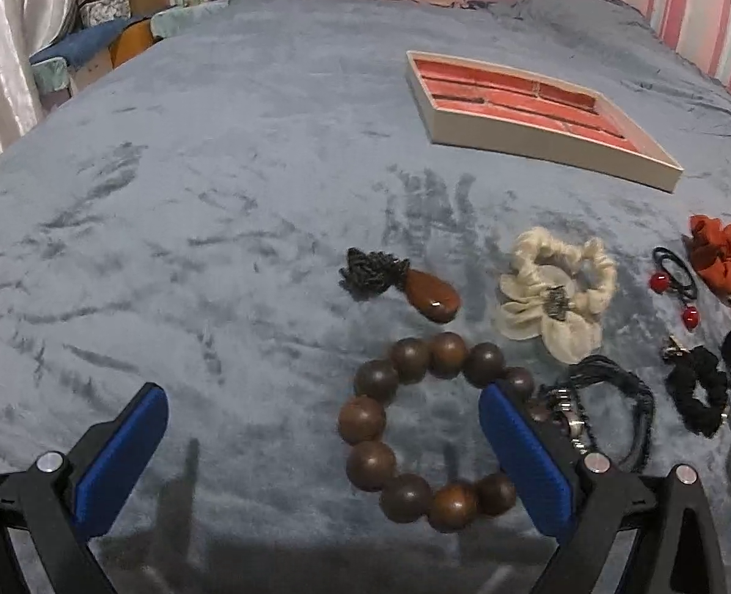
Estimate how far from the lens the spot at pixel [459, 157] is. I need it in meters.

0.308

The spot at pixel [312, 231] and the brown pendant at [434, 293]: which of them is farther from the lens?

spot at pixel [312, 231]

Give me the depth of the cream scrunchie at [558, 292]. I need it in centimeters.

19.6

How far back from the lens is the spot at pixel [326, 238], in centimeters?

22.9

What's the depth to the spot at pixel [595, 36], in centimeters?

87.3

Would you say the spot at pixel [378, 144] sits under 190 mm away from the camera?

Nope.

